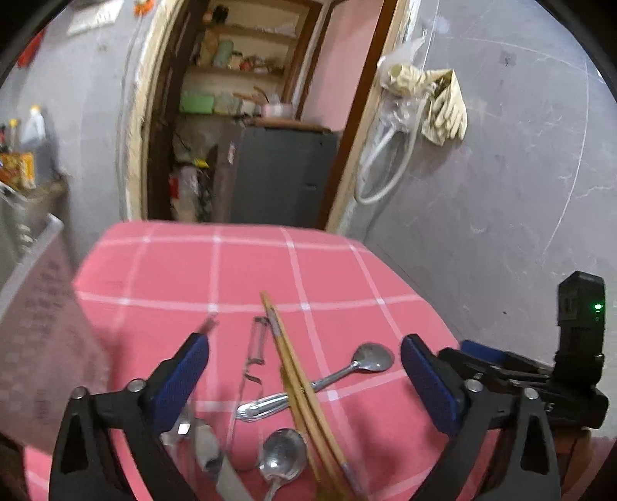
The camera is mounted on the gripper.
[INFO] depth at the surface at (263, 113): 112.0 cm
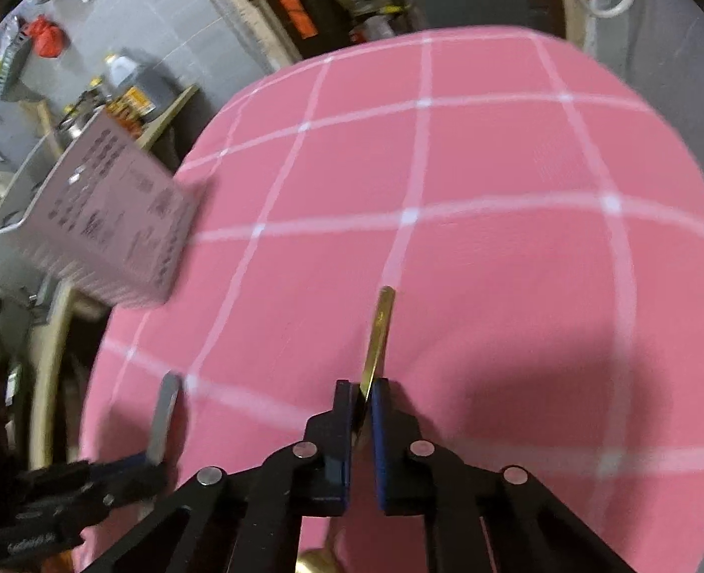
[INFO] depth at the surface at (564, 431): 8.4 cm
